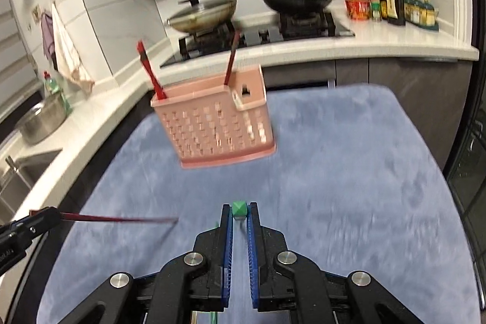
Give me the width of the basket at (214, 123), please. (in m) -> about 0.18 metres
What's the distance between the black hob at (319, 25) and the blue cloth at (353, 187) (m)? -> about 0.77 metres
